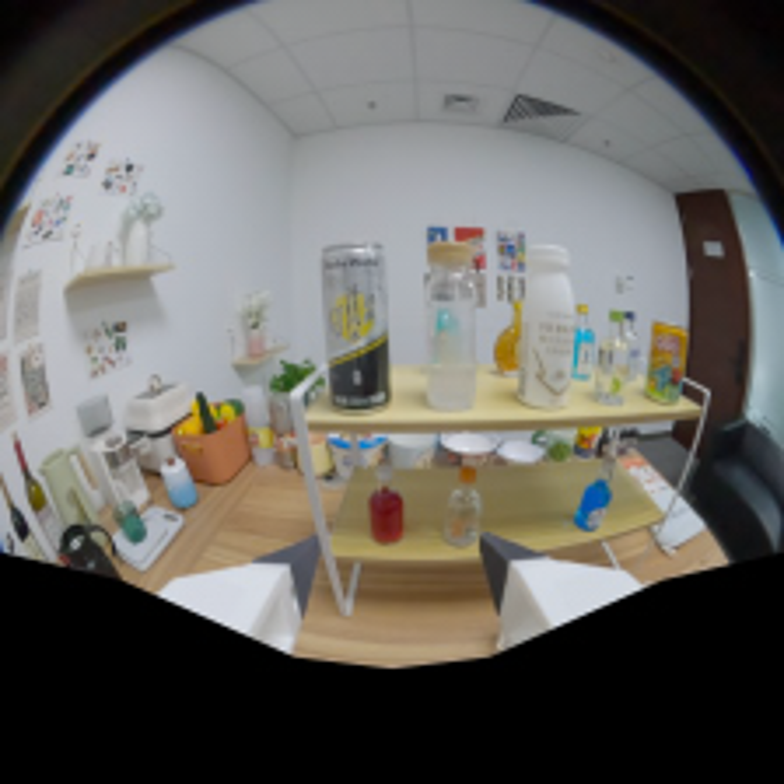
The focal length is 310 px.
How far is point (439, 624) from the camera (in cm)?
34.6
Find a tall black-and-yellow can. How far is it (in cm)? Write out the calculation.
Location: (355, 327)
Edges: (352, 245), (360, 406)
Size in pixels = √((360 - 352)² + (406 - 245)²) = 161 px
Physical size ≈ 13.3 cm
Distance = focal length × physical size / size in pixels = 310 × 13.3 / 161 = 25.6 cm
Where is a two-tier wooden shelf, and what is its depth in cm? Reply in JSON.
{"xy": [526, 418], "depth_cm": 24.4}
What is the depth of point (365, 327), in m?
0.240
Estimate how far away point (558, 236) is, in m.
1.734
